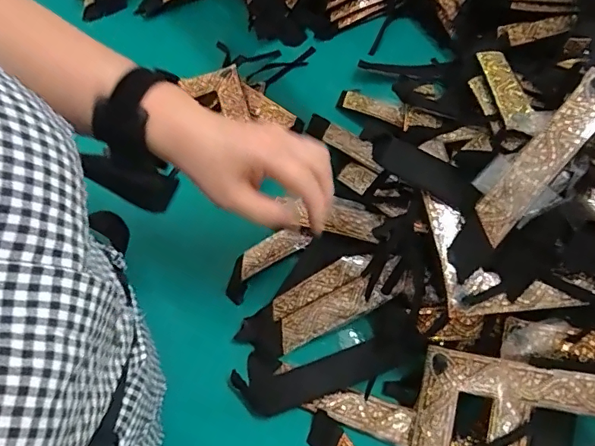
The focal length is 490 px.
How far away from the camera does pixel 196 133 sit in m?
0.347

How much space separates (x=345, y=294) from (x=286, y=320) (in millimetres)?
60

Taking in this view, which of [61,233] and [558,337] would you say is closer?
[61,233]

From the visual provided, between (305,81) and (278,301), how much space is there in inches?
12.11

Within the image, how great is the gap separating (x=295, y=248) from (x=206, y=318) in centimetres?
12.4

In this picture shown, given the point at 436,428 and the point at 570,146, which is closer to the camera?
the point at 570,146

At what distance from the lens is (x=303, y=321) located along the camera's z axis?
0.446 meters

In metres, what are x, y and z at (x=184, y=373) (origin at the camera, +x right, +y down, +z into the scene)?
(-0.111, 0.151, 0.504)

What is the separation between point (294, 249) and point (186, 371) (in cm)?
16.3

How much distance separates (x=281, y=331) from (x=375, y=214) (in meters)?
0.140

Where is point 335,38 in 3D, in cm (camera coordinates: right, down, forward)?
(5.3, -25.0, 65.5)

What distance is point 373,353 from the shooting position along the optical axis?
16.60 inches

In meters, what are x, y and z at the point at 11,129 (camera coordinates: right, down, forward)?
(-0.107, -0.036, 0.199)

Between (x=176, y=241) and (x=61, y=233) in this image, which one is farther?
(x=176, y=241)

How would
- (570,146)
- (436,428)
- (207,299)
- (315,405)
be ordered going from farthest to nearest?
(207,299) → (315,405) → (436,428) → (570,146)

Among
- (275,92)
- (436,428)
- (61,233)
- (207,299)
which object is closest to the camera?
(61,233)

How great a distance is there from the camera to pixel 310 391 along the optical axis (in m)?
0.430

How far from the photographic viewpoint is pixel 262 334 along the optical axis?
1.483ft

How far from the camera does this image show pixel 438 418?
1.223 feet

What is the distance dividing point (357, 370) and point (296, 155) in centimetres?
20.0

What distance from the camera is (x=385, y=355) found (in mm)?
417

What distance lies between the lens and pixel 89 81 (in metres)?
0.352

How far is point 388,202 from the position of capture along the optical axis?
437 millimetres
